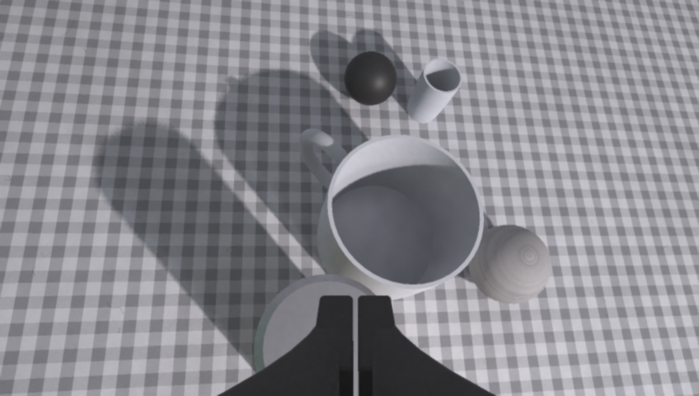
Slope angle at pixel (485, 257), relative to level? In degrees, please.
61
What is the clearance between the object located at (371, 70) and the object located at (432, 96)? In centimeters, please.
1.5
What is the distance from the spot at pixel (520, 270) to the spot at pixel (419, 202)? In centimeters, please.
9.2
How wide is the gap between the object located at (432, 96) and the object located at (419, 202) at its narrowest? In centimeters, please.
6.1
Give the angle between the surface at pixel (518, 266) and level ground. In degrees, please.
22
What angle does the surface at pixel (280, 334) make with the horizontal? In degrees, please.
0
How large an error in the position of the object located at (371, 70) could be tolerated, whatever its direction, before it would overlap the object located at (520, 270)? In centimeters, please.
13.0
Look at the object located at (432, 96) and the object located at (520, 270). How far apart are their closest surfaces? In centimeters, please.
10.3
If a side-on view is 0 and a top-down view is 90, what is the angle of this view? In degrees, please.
68
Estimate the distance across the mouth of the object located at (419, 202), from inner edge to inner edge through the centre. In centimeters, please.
9.2
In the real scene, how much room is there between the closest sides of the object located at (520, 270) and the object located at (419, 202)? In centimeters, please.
1.7
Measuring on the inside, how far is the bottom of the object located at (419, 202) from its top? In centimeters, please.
8.0
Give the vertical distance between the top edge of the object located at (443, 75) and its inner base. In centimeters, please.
4.6
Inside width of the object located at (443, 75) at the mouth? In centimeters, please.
2.8
